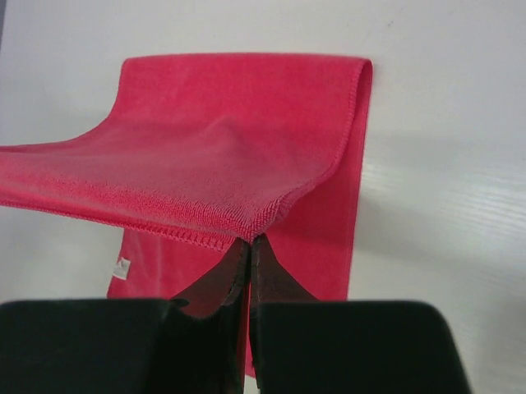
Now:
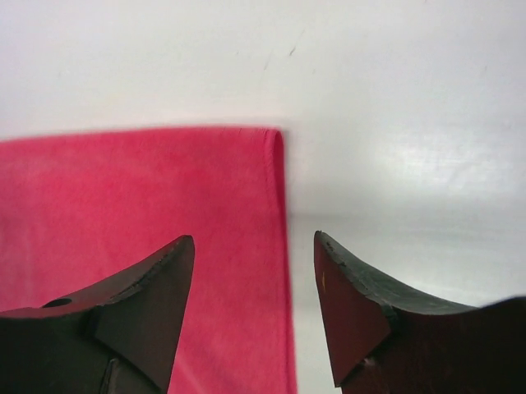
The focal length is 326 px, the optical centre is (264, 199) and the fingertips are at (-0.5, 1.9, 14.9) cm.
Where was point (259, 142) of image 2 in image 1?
[351, 66]
